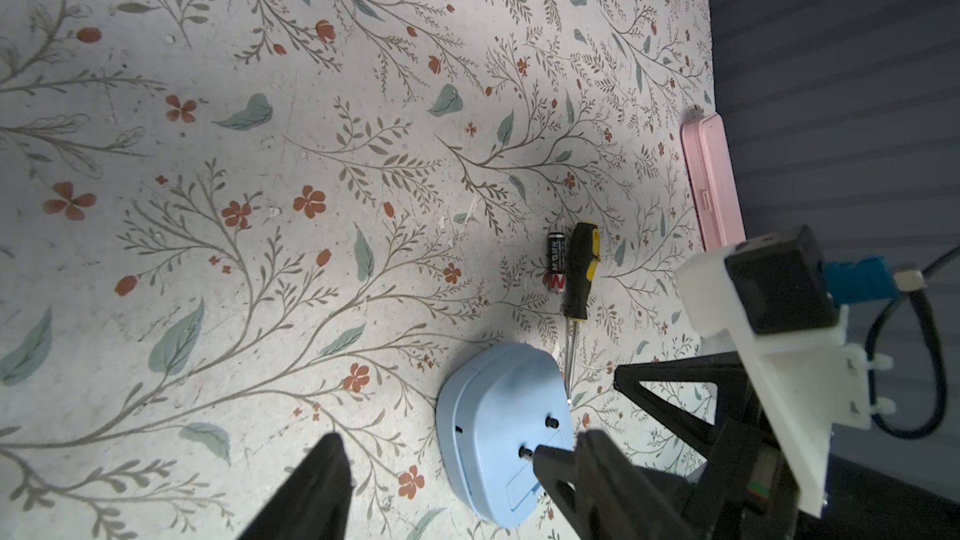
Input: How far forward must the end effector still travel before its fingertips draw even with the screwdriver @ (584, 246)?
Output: 22.5 centimeters
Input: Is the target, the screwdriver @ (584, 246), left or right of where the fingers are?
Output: right
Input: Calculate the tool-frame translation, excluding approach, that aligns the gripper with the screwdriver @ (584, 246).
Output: 10.7 centimeters to the right, 7.1 centimeters down
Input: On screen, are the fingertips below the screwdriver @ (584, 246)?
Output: yes
